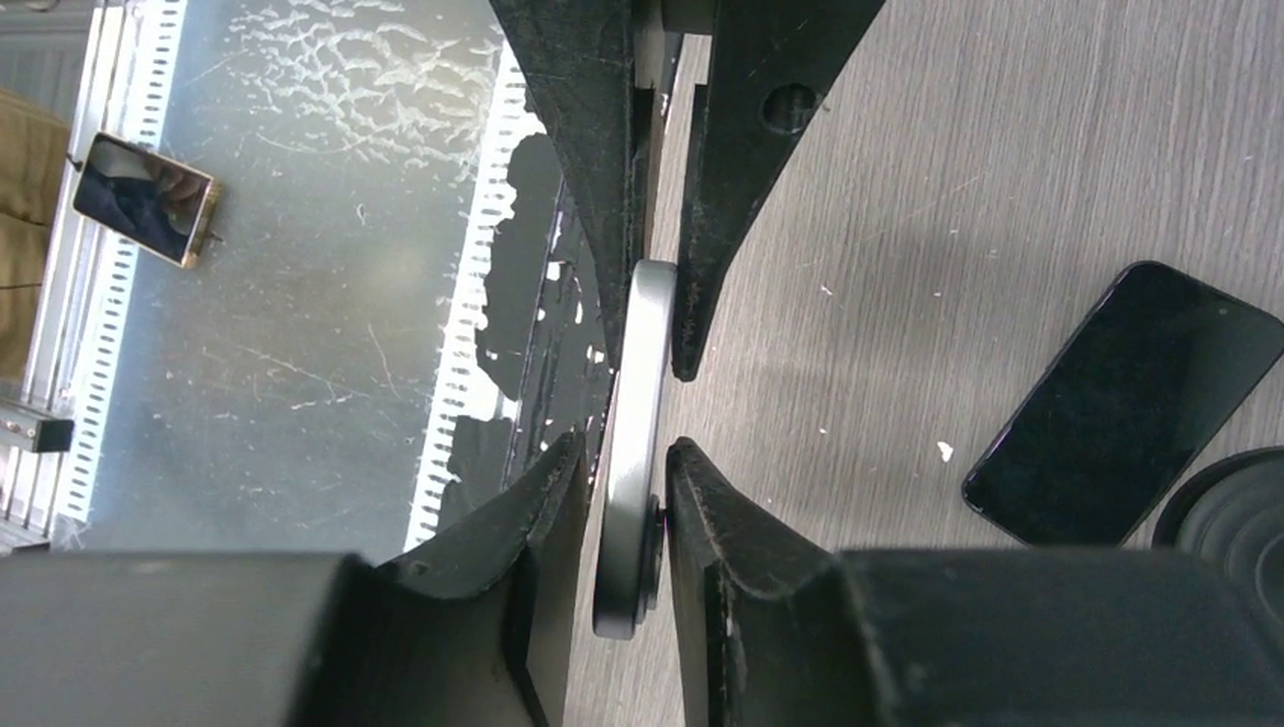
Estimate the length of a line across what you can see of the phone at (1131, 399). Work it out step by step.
True size ≈ 14.7 cm
Edges: (1019, 538), (1219, 291)
Size in pixels = sqrt((1219 - 1019)^2 + (538 - 291)^2) = 318 px
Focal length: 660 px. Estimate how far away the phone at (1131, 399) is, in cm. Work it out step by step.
Depth = focal length * true size / size in pixels = 660 * 14.7 / 318 = 30.5 cm
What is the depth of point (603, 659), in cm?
40.3
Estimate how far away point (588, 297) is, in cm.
42.1
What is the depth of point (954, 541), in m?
0.340
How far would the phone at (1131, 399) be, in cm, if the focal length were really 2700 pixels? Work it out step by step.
Depth = focal length * true size / size in pixels = 2700 * 14.7 / 318 = 124.8 cm
